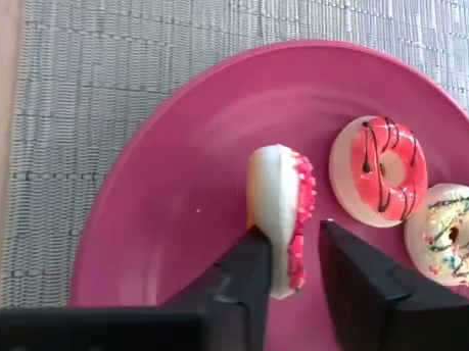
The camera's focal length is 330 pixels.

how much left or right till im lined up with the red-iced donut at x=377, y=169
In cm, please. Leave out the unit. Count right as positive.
3.4
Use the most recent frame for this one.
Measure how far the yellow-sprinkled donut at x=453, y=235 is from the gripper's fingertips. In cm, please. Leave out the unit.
8.8
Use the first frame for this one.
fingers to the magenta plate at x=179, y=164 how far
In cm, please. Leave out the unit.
5.0
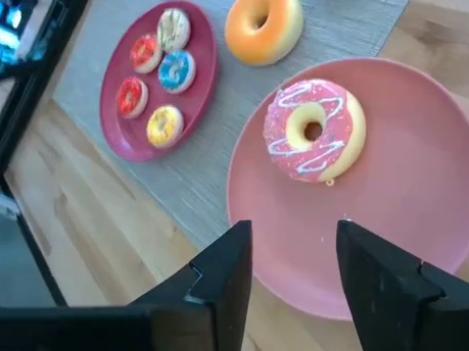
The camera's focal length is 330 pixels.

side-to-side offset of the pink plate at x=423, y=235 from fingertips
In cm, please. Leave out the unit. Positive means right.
9.3
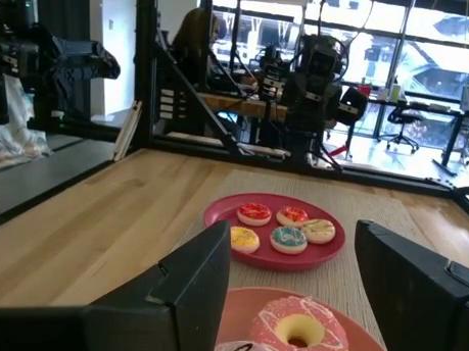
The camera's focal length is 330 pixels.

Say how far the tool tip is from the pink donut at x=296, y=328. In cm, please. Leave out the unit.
19.7
